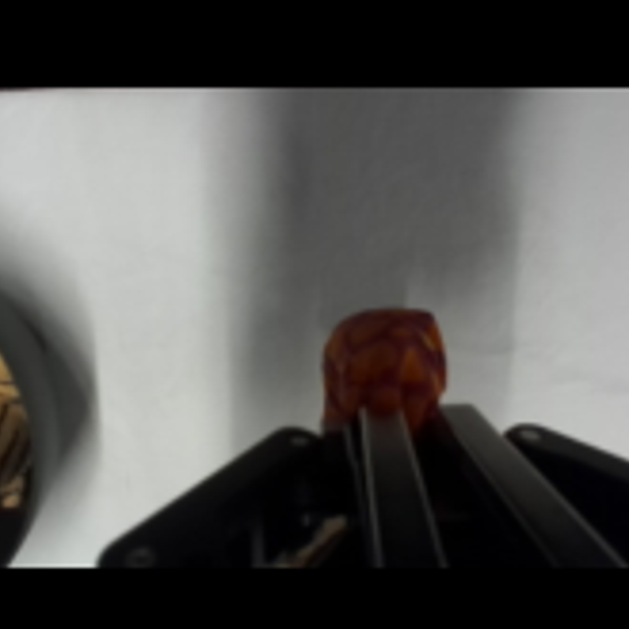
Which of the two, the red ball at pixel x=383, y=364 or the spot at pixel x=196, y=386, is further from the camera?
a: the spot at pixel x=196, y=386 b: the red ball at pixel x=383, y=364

a

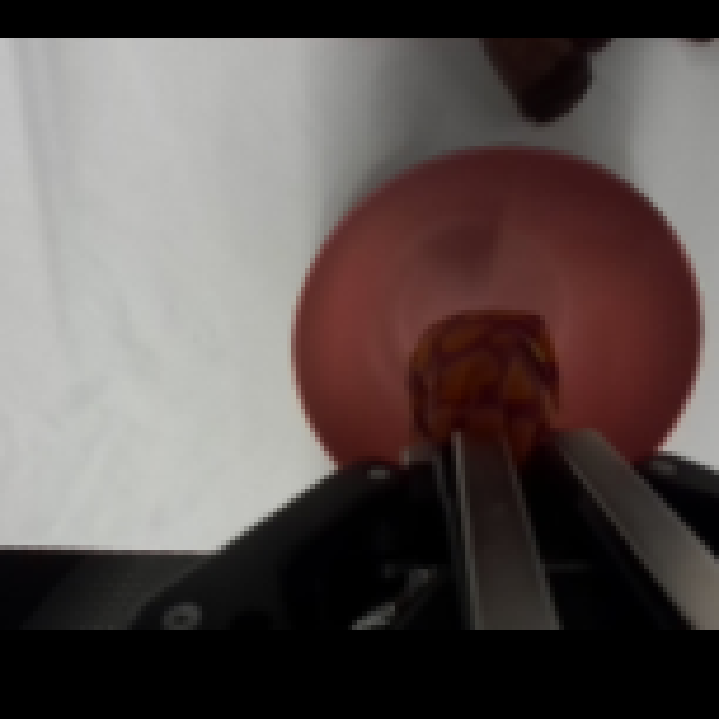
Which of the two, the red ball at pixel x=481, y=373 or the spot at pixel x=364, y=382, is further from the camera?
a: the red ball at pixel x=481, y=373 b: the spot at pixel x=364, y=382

b

